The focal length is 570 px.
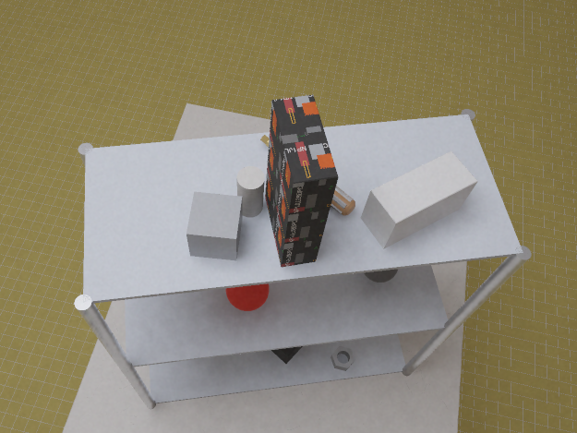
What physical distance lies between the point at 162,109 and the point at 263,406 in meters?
1.436

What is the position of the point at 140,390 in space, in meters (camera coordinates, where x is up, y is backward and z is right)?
(-0.280, -0.901, -0.238)

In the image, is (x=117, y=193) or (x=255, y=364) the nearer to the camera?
(x=117, y=193)

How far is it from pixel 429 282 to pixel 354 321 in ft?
0.460

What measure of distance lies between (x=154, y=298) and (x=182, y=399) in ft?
0.902

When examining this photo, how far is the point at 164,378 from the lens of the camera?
1054 mm

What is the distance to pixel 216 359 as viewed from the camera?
3.540ft

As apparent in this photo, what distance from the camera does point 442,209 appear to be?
0.639 metres

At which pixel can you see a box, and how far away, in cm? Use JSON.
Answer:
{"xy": [417, 198], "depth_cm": 60.8}

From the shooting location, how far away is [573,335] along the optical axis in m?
1.842

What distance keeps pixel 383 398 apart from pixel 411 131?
56.5 cm

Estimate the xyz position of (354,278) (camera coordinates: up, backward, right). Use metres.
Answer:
(-0.098, -0.905, 0.103)

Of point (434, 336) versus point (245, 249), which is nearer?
point (245, 249)

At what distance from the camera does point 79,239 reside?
73.98 inches

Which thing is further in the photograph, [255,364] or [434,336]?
[255,364]

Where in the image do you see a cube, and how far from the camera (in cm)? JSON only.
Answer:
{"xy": [214, 225], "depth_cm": 58.4}

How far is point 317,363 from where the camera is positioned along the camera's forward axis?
109.1 cm

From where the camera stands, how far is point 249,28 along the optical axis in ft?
7.970

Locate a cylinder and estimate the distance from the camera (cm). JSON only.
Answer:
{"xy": [251, 190], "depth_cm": 60.2}

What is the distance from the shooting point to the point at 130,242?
625mm

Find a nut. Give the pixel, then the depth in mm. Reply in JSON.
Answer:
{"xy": [347, 354], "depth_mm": 1090}
